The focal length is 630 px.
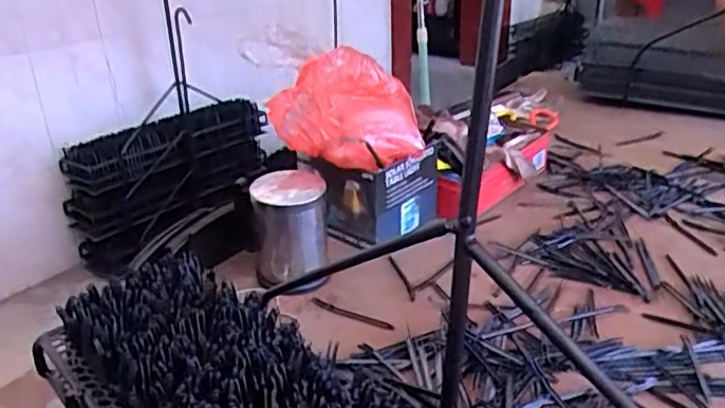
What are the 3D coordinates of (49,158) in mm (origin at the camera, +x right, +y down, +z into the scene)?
(-744, -109, 1501)

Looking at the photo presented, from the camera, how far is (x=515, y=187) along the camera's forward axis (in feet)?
2.951

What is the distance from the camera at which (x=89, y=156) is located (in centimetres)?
151.8

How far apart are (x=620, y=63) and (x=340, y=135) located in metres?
0.672

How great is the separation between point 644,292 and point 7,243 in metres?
1.378

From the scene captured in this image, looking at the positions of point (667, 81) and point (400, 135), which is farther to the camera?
point (667, 81)

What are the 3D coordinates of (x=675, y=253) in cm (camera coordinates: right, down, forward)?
(36.3, 5.7, 73.2)

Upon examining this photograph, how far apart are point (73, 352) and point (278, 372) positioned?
7.16 inches

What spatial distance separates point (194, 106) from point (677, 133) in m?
1.222

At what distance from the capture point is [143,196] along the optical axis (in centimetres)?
159.0

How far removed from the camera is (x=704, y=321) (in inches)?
24.82

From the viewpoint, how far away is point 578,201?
0.860 metres

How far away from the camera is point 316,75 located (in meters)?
0.718

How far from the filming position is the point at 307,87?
715mm

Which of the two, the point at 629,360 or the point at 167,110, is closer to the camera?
the point at 629,360

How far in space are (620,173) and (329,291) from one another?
1.615 feet

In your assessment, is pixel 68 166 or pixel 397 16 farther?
pixel 397 16

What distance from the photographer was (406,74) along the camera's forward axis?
2.446 meters

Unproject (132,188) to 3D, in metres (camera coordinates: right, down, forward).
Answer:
(-0.572, -0.038, 1.575)

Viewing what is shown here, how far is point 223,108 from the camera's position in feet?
5.939

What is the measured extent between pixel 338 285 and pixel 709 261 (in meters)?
0.421

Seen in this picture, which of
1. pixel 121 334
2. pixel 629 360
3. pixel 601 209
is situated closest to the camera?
pixel 121 334

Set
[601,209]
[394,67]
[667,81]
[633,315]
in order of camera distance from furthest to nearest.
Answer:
[394,67]
[667,81]
[601,209]
[633,315]
